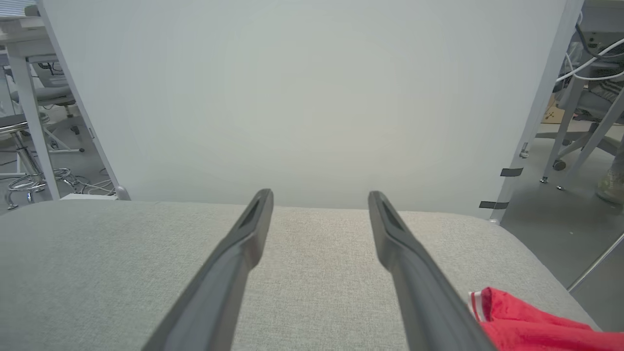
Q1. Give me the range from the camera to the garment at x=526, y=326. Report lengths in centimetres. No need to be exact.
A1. The camera is 21cm from the garment at x=526, y=326.

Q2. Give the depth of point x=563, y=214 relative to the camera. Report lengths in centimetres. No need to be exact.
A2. It's about 108cm away.

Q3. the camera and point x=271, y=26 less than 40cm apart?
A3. Nope.

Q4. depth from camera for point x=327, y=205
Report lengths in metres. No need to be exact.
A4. 0.69m.

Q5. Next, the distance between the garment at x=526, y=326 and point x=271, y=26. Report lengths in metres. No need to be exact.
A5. It comes to 0.62m.

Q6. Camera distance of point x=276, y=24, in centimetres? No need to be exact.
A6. Approximately 50cm.

